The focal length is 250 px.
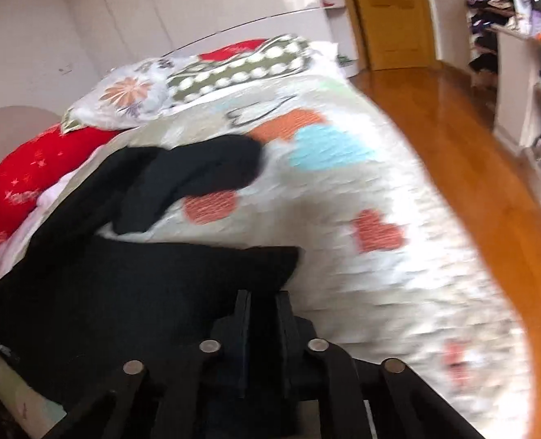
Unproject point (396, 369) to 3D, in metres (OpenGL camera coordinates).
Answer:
(0.041, -0.047, -0.062)

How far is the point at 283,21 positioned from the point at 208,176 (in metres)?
2.06

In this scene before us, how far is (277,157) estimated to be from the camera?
272 mm

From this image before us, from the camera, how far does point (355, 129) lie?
0.956 ft

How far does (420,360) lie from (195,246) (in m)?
0.18

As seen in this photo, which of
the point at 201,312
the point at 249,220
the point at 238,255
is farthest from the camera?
the point at 249,220

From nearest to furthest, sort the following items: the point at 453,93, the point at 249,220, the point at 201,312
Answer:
the point at 201,312, the point at 249,220, the point at 453,93

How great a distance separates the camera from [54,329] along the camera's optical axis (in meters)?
0.17

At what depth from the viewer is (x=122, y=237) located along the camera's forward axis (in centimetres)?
24.8

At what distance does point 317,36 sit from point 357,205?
2.14m

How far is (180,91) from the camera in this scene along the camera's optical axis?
62.8cm

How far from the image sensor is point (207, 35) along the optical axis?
1664 millimetres

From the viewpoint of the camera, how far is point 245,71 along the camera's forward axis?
1.920 ft

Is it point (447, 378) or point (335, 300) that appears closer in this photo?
point (447, 378)

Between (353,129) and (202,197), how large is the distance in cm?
19.9

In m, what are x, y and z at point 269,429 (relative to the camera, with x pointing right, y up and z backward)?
(0.001, -0.109, -0.097)

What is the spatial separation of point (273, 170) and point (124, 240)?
180mm

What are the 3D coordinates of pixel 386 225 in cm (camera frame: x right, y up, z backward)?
(9.1, -0.4, -18.2)

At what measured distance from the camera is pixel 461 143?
118.3 cm

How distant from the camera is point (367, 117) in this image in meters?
0.35

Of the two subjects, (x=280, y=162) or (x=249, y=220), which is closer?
(x=249, y=220)

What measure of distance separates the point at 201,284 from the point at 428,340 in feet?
0.51

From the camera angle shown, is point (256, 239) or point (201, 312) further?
point (256, 239)
